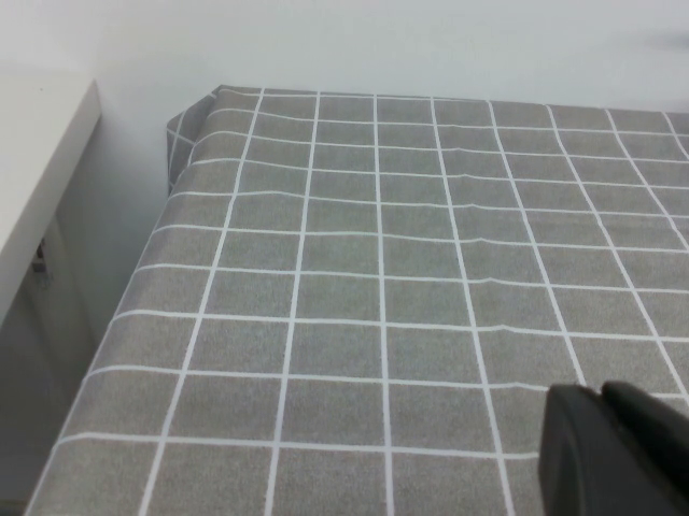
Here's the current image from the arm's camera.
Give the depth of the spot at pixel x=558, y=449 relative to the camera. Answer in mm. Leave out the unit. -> 102
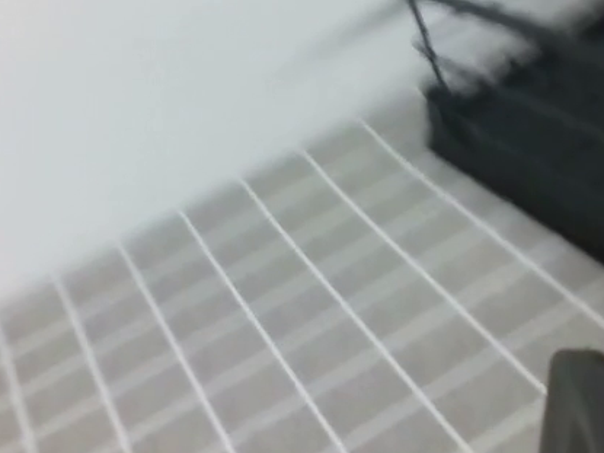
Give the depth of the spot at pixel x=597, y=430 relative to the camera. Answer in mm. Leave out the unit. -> 90
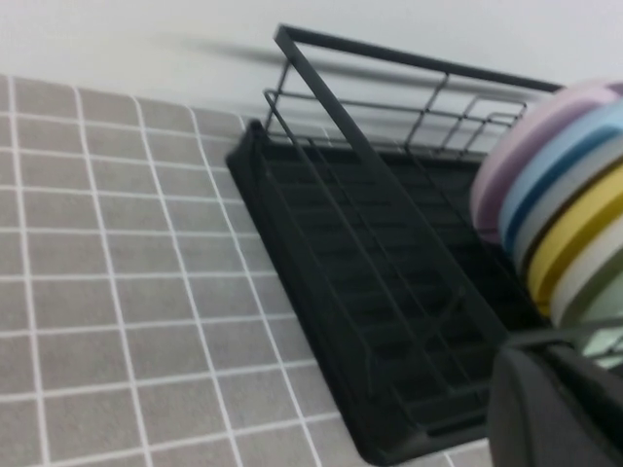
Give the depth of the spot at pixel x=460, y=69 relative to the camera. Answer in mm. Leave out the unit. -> 555
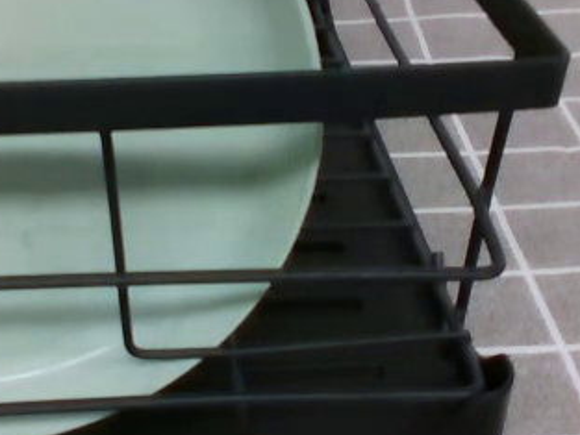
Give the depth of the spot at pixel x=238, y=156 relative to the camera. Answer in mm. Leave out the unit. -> 305
